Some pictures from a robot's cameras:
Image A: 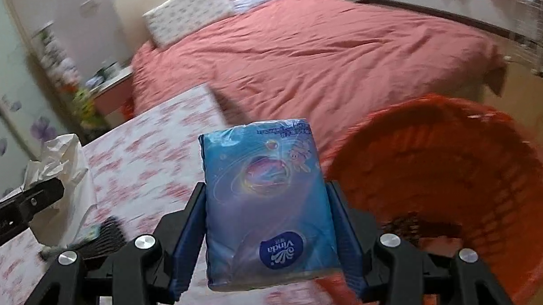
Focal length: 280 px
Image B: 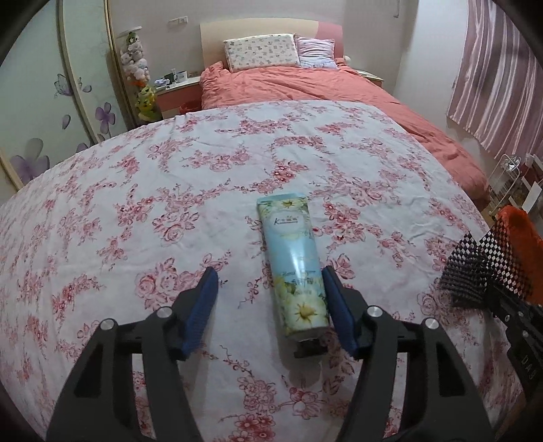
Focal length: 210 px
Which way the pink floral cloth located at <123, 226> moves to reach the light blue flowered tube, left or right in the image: right.
